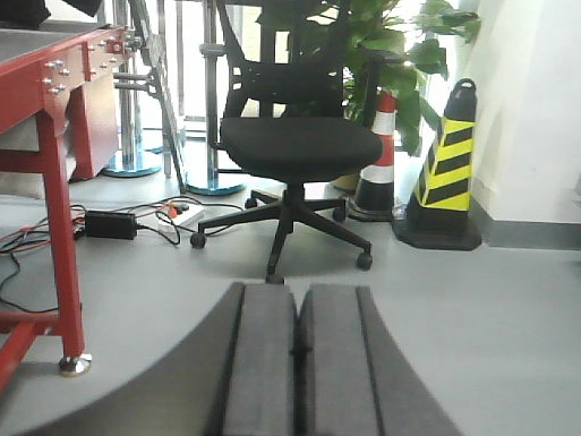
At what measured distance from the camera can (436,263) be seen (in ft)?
6.596

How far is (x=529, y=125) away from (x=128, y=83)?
55.61 inches

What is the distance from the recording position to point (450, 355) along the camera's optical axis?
154.0 centimetres

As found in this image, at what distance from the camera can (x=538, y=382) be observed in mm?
1460

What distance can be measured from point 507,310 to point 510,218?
1.551 ft

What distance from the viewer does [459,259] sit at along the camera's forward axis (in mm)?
2047

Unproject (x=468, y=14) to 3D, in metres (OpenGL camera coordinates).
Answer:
(0.733, 0.841, -2.283)

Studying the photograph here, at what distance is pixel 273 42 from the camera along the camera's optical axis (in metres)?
2.368

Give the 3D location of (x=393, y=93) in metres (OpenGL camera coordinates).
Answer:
(0.393, 0.474, -2.107)

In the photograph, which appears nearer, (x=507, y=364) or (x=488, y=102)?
(x=507, y=364)

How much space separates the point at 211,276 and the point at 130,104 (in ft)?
3.722

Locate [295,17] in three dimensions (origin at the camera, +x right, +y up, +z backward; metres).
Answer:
(0.020, 0.830, -2.282)

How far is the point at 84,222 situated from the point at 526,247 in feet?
5.530

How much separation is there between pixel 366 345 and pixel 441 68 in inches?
85.64

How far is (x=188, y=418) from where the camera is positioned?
0.236 feet

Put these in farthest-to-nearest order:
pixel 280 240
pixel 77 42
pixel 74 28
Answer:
pixel 280 240
pixel 74 28
pixel 77 42

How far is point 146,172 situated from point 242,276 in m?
1.031

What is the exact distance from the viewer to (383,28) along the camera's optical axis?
85.25 inches

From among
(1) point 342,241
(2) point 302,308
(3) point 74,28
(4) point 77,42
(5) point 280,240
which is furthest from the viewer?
(1) point 342,241

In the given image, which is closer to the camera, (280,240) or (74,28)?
(74,28)

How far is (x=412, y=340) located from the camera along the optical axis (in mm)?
1591

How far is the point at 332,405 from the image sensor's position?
0.266 feet

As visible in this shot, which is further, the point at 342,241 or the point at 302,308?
the point at 342,241
